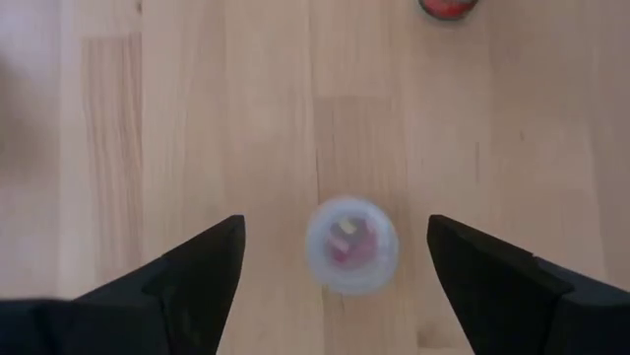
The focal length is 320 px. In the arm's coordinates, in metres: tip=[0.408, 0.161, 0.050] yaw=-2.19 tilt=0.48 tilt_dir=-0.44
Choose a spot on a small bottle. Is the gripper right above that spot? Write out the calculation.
Small bottle: pixel (350, 237)
Where the gripper would land: (345, 233)
Error right in the picture ≈ 0.002 m
Error up in the picture ≈ -0.001 m
Picture right, in the arm's axes = (cos(yaw), sin(yaw)) = (cos(-2.19), sin(-2.19)) = (-0.580, -0.814)
Picture up, in the arm's axes = (-sin(yaw), cos(yaw)) = (0.814, -0.580)
Move = error right * picture right + error up * picture up = 0.002 * (-0.580, -0.814) + (-0.001) * (0.814, -0.580) = (-0.002, -0.001) m
New position = tip + move = (0.408, 0.161) + (-0.002, -0.001) = (0.406, 0.160) m
Length of the move = sqrt((-0.002)^2 + (-0.001)^2) = 0.002 m
Lined up (within 0.02 m)? 0.002 < 0.02, so yes
